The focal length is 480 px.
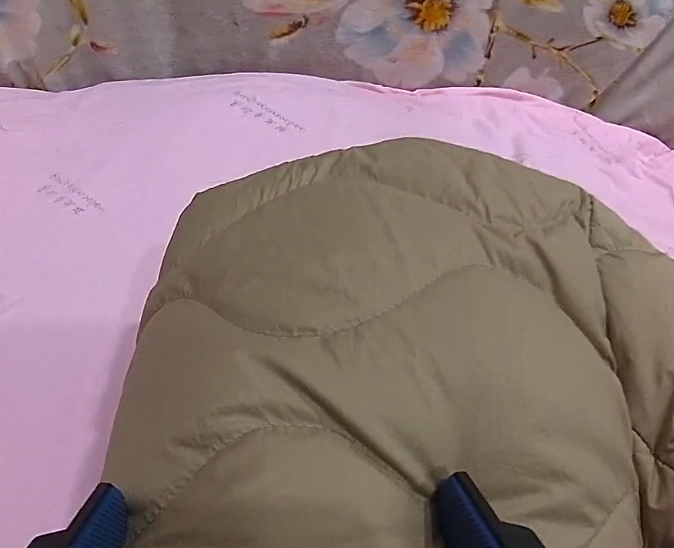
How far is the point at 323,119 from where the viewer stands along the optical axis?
0.526m

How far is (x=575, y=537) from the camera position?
11.3 centimetres

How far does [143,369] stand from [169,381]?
16mm

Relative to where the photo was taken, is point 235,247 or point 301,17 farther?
point 301,17

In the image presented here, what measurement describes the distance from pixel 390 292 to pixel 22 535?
0.191 m

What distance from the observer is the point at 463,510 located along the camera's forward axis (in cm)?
9.6

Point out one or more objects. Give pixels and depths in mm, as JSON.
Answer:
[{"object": "tan quilted puffer jacket", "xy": [377, 394], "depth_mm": 120}]

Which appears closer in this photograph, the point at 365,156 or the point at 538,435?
the point at 538,435

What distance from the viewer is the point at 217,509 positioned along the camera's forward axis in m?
0.098

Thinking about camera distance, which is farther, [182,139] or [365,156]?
[182,139]

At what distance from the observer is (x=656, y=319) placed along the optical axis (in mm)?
153

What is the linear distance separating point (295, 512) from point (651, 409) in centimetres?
13.5

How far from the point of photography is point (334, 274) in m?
0.144

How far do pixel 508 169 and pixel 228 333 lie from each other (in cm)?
13.6

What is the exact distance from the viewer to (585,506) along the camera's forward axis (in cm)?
11.7

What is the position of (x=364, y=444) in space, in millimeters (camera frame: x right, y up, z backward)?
(7, -42, -113)

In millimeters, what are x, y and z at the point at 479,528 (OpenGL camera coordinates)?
(32, -53, -88)

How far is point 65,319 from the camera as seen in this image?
0.271 meters
